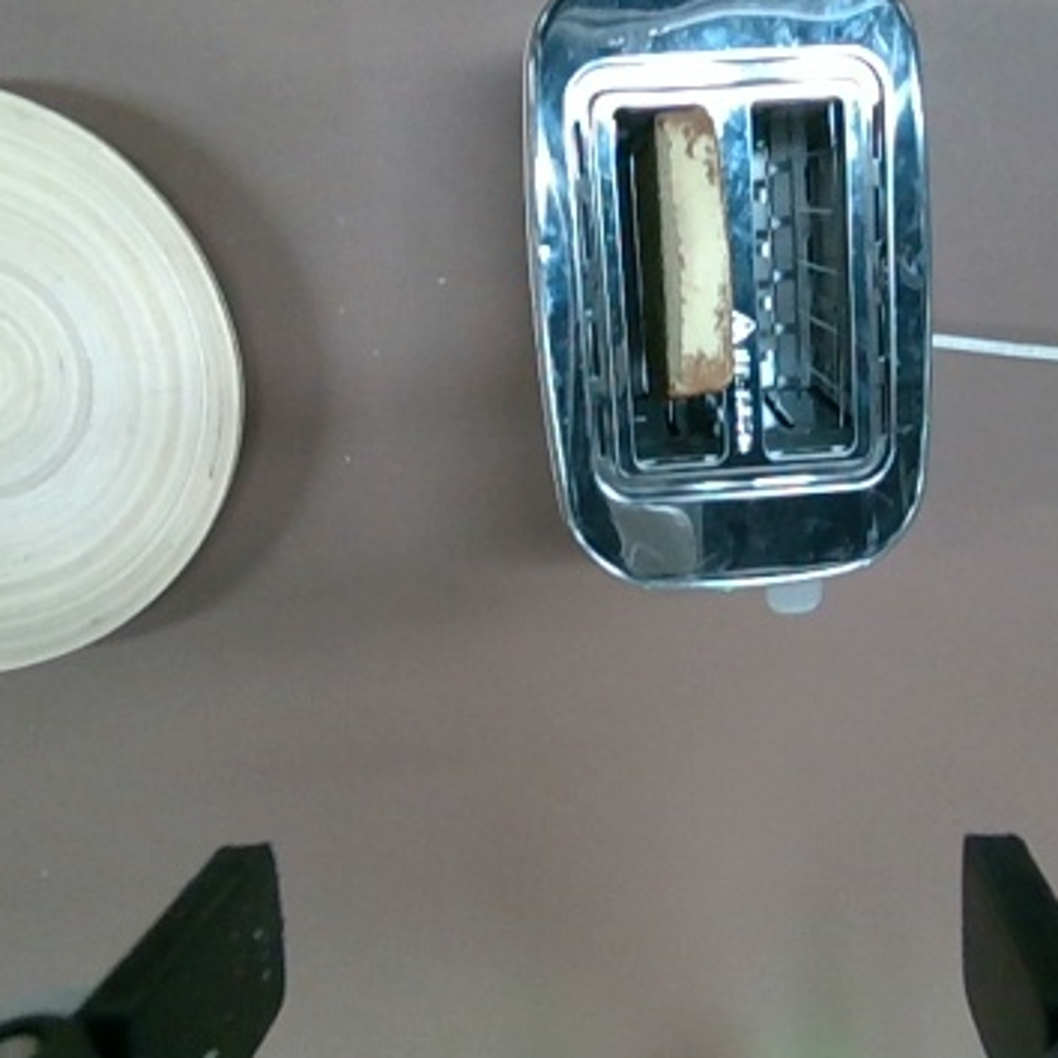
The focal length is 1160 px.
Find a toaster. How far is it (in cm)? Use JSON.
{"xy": [724, 315], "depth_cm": 40.6}
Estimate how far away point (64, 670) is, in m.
0.645
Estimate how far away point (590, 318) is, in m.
0.447
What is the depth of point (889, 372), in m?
0.460
